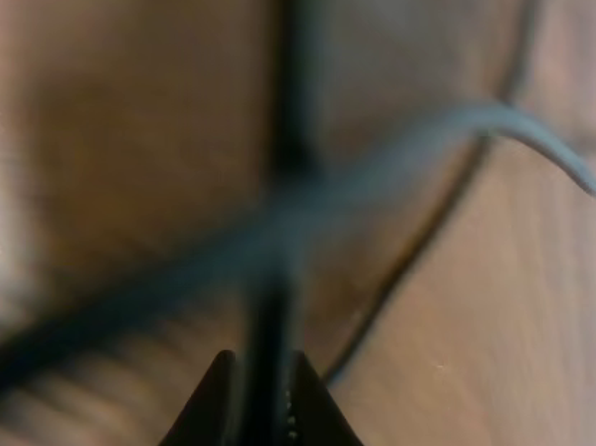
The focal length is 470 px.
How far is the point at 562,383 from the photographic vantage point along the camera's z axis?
27.2 centimetres

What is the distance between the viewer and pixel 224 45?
4.47 inches

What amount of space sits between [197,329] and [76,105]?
68 millimetres

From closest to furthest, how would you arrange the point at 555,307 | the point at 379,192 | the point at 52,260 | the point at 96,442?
the point at 52,260 < the point at 96,442 < the point at 379,192 < the point at 555,307

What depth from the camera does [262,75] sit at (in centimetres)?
12.1

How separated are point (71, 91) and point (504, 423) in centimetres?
25.7

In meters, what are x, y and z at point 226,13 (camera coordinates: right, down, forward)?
(-0.018, -0.051, 0.111)

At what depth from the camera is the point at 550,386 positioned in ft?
0.870

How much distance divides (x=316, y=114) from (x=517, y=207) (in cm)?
11.2

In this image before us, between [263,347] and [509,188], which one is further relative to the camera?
[509,188]

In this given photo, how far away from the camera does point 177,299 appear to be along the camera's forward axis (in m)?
0.125

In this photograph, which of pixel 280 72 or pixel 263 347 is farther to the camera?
pixel 263 347

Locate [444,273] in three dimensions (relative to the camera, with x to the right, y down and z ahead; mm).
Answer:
(56, 19, 186)

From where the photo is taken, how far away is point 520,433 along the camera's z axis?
0.264 meters

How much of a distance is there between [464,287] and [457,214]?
0.036m

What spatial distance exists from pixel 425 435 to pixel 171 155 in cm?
17.5

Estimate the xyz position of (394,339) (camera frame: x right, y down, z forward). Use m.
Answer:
(0.036, 0.044, 0.182)

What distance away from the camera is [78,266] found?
0.359 feet

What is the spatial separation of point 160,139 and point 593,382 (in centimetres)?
30.1

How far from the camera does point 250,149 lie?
4.87 inches

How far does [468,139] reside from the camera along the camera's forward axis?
170 mm

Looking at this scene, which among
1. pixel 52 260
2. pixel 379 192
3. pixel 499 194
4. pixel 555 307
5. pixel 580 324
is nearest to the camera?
pixel 52 260

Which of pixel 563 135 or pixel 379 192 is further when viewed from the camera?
pixel 563 135
